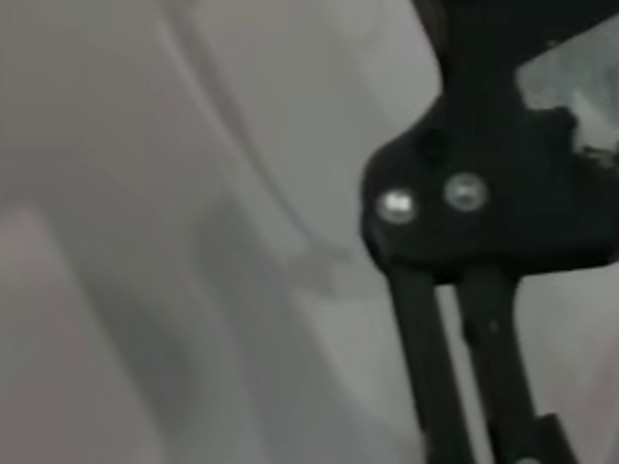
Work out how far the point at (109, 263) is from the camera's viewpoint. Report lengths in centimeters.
About 27.0 centimeters.
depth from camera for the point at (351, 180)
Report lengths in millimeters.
Looks like 323 millimeters.
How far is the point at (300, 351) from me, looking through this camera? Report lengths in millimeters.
That's 283 millimeters.
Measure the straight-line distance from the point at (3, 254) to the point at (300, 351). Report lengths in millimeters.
63 millimeters or so.
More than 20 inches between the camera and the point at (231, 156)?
no
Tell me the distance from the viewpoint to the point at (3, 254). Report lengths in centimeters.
The camera is 25.8 centimeters from the point at (3, 254).
